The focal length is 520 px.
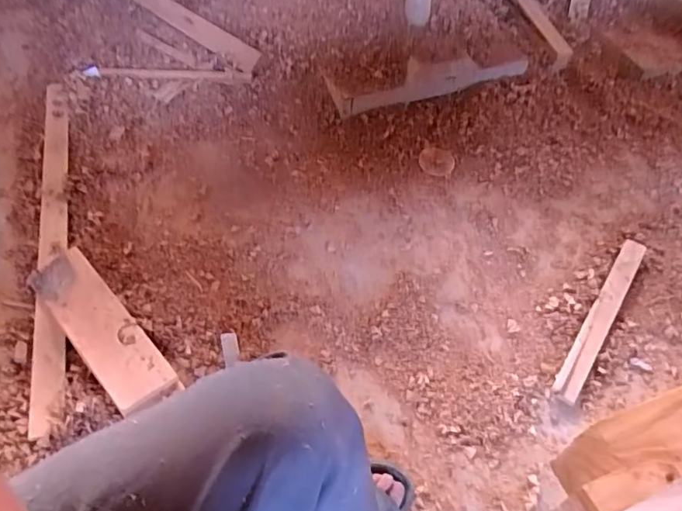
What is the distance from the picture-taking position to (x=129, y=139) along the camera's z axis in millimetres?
1372

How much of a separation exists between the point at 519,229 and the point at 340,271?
0.458 meters

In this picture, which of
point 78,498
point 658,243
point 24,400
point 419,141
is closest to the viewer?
point 78,498

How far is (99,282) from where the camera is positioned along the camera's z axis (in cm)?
101.4

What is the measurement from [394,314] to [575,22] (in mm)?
1459

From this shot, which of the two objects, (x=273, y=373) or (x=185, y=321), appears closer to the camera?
(x=273, y=373)

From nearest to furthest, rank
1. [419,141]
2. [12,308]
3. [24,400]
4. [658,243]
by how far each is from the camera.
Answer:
[24,400]
[12,308]
[658,243]
[419,141]

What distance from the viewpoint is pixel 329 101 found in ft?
4.793

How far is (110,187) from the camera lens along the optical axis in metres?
1.261

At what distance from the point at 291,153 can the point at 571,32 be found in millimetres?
1189

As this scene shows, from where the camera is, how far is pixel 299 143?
143.1 cm

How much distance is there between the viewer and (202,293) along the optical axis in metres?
1.067

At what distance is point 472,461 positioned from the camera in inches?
34.49

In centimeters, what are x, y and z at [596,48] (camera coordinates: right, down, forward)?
(86.7, -70.4, 177.5)

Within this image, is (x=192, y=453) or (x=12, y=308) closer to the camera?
(x=192, y=453)

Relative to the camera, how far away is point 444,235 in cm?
121.8

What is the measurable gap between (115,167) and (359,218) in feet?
2.047

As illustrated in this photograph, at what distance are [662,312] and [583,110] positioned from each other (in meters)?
0.739

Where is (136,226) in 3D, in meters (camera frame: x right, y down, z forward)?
(-0.472, -0.068, 1.191)

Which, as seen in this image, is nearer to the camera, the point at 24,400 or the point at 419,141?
the point at 24,400

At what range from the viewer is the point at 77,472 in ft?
1.232

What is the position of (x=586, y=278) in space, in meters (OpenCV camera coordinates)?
(0.533, 0.051, 1.133)

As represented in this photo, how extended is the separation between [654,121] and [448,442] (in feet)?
4.004
